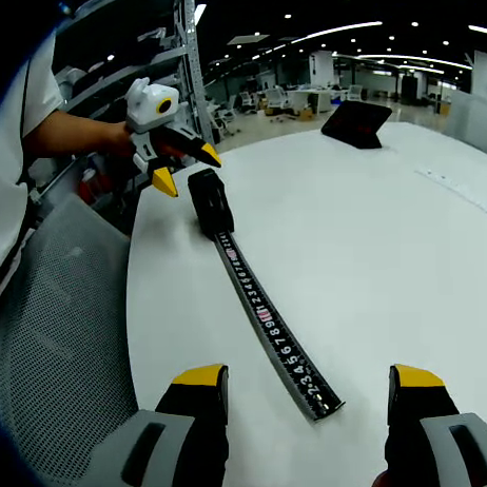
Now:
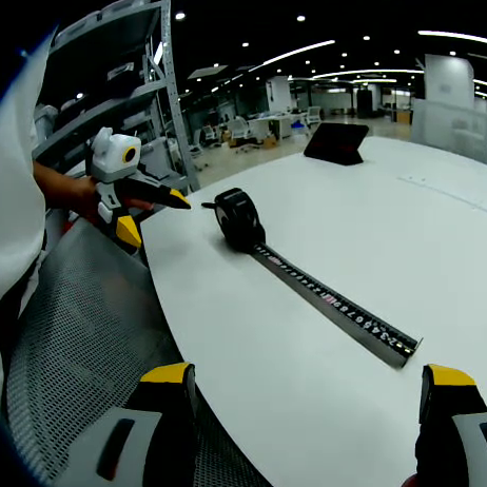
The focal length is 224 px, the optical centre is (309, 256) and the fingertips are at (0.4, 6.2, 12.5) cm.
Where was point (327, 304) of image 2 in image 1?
[259, 321]
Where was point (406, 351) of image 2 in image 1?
[325, 407]
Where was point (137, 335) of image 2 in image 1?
[100, 312]
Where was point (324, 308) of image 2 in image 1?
[256, 325]
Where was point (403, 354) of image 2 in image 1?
[317, 411]
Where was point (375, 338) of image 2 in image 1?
[293, 381]
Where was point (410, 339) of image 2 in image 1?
[334, 394]
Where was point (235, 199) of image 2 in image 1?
[206, 180]
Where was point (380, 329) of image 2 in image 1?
[304, 370]
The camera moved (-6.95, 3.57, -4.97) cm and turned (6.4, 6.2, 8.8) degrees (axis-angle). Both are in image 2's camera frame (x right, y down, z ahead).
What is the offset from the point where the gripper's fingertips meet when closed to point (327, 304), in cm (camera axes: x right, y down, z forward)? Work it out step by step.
In image 1: (259, 321)
Lens distortion: small
Corrected for the turn = (259, 321) rotated by (-6.4, -6.2, -8.8) degrees = (244, 361)
Disparity in x = 244 - 327 = -83 px
Pixels from centre = 244 - 309 = -65 px
Depth = (focal length * move right - pixels from centre * move ahead) / disparity = (224 * (-6.95) - (-65) * (-4.97)) / (-83) = (-1556.8 - 323.05) / (-83) = -1879.85 / (-83) = 22.6 cm
Right of the camera = (x - centre x) * depth / focal length = (327 - 309) * 22.6 / 224 = 1.8 cm
Down from the camera = (y - centre y) * depth / focal length = (304 - 256) * 22.6 / 224 = 4.8 cm
From the fingertips = (right, down, depth) - fingertips = (1.8, 4.8, 22.6) - (0.4, 6.2, 12.5) = (1.4, -1.4, 10.1) cm
Between the fingers? no
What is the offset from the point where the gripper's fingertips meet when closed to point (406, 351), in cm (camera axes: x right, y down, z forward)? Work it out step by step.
In image 1: (325, 407)
Lens distortion: too large to triangulate
Depth by eye: about 16.7 cm
Right of the camera: about 8.4 cm
Down from the camera: about 8.2 cm
From the fingertips = (right, down, depth) - fingertips = (8.4, 8.2, 16.7) - (0.4, 6.2, 12.5) = (8.0, 2.0, 4.2) cm
Between the fingers? no
